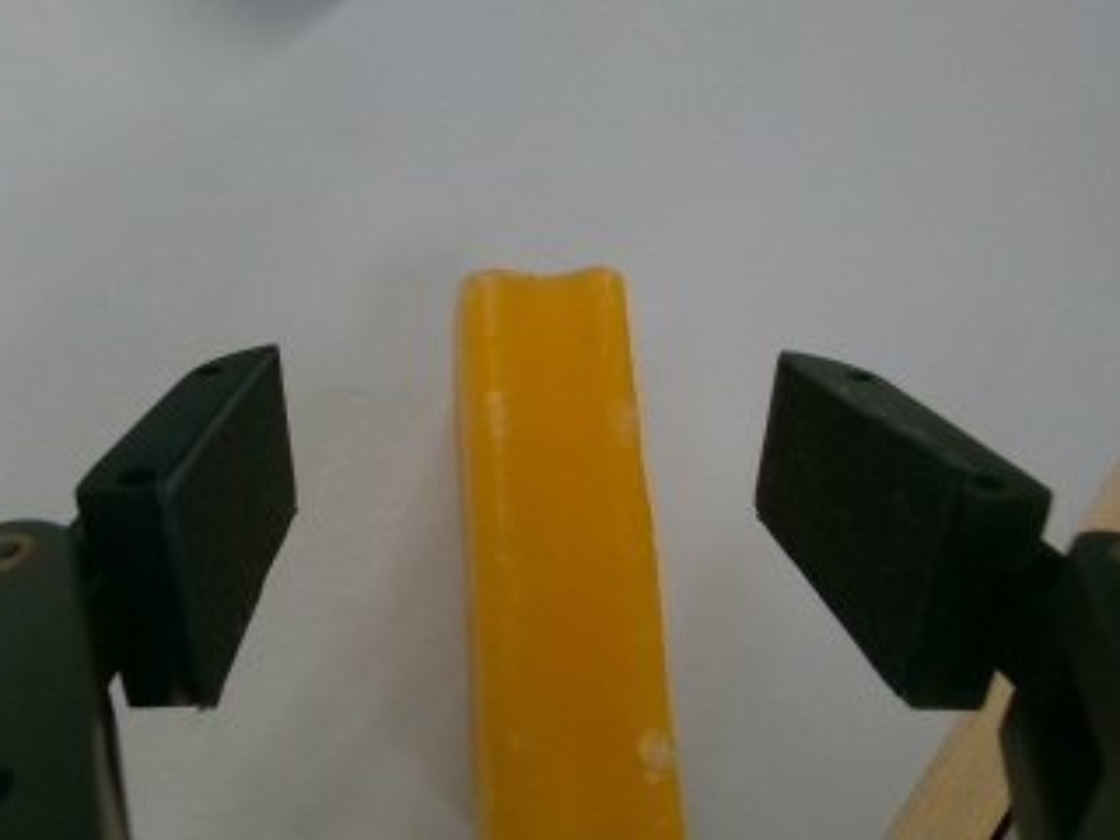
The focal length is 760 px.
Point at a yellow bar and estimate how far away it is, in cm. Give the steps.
Position in the image: (572, 719)
Edges: (468, 566), (653, 546)
Size in pixels = sqrt((653 - 468)^2 + (566 - 546)^2) = 186 px
Physical size: about 3.0 cm
Distance from the camera = focal length * physical size / size in pixels = 760 * 3.0 / 186 = 12.3 cm
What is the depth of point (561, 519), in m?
0.123
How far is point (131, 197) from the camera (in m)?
0.205
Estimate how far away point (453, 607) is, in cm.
18.1
